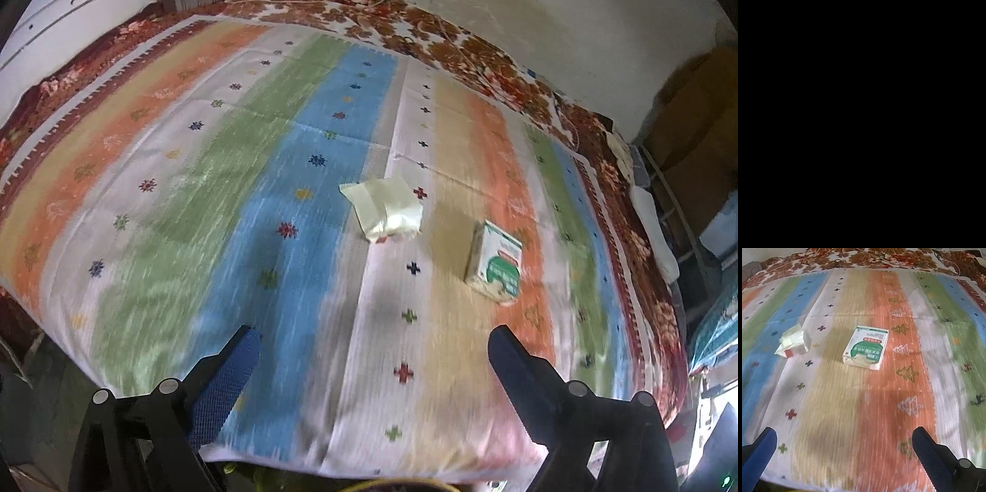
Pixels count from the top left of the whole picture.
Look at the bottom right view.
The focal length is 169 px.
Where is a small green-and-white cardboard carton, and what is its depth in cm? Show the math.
Position in the image: (866, 347)
Endpoints: (848, 342), (884, 351)
Apparent span = √((884 − 848)² + (351 − 342)²) = 37 px
True span ≈ 7.3 cm
Distance from the camera = focal length × true span / apparent span = 169 × 7.3 / 37 = 33.3 cm
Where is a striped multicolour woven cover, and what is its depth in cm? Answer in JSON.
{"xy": [901, 401], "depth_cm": 26.6}
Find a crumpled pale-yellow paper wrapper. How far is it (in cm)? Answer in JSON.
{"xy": [792, 342], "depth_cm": 32.9}
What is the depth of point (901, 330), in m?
0.374
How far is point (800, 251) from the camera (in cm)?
93.1
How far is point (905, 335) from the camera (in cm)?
36.3
